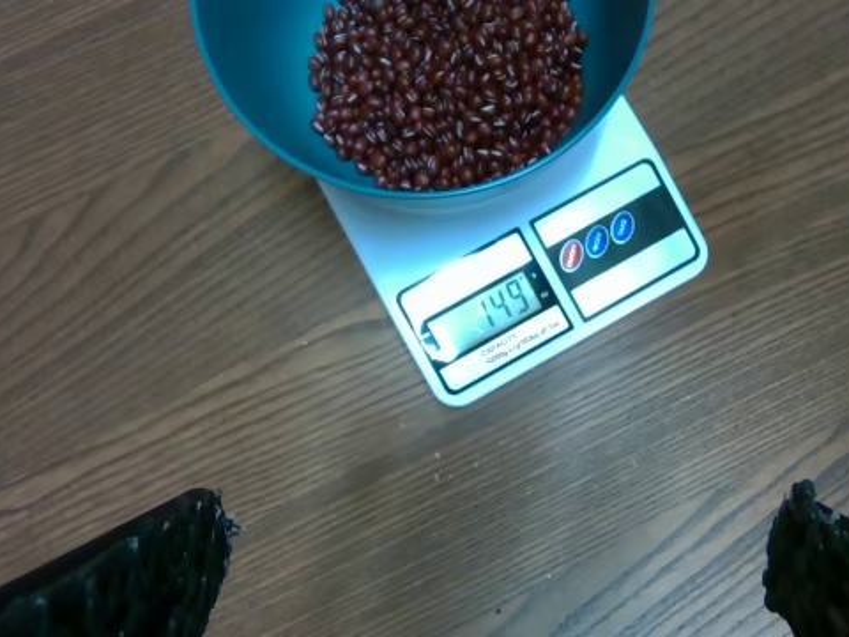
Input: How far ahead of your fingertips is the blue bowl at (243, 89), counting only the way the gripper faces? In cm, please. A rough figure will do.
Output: Something like 16 centimetres.
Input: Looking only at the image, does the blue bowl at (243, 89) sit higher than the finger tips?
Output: Yes.
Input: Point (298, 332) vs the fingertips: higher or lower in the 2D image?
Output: In the 2D image, point (298, 332) appears higher than the fingertips.
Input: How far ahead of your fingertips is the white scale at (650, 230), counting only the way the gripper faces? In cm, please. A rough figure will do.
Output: Something like 20 centimetres.
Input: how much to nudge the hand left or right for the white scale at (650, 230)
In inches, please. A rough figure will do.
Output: That's 3 inches right.
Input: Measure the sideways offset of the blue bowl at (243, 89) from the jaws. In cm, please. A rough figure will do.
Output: 10 centimetres left.
